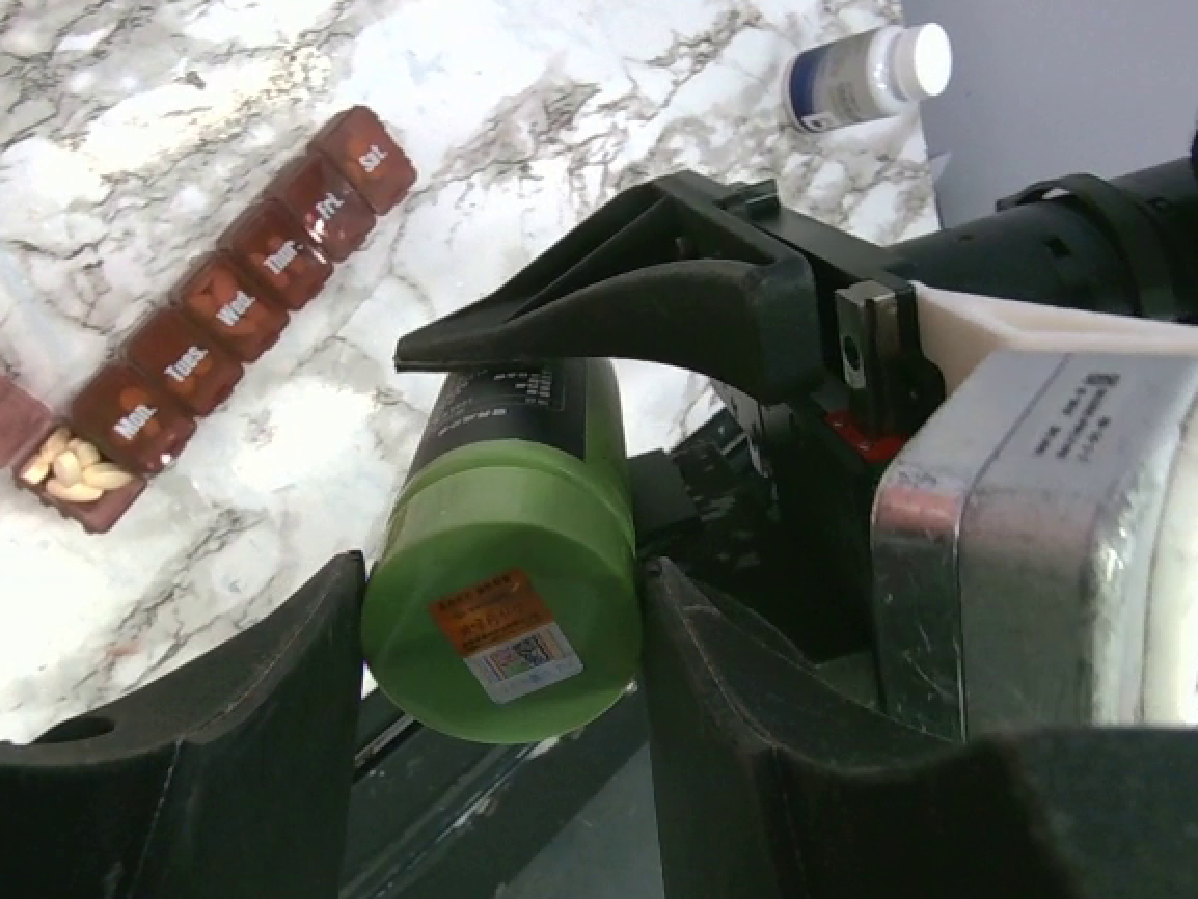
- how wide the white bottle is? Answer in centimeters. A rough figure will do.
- 5 cm
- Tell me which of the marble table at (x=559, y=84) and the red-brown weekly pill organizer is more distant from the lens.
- the marble table
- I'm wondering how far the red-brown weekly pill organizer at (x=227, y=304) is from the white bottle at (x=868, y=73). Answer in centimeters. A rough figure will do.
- 39 cm
